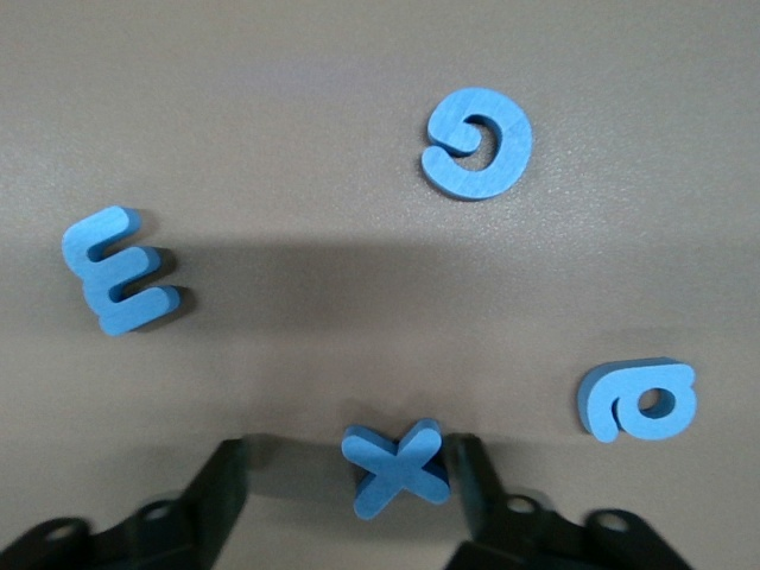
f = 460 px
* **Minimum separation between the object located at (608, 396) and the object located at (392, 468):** 4.4 cm
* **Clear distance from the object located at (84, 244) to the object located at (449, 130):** 8.4 cm
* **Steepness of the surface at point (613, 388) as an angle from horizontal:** 1 degree
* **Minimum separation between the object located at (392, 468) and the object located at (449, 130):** 6.8 cm
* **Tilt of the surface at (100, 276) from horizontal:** 2 degrees
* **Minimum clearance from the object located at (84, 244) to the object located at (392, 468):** 6.5 cm
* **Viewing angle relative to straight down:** 7 degrees
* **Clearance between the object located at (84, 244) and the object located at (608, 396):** 12.7 cm
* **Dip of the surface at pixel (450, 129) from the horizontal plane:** 2 degrees
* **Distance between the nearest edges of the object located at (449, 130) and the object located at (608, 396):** 6.2 cm
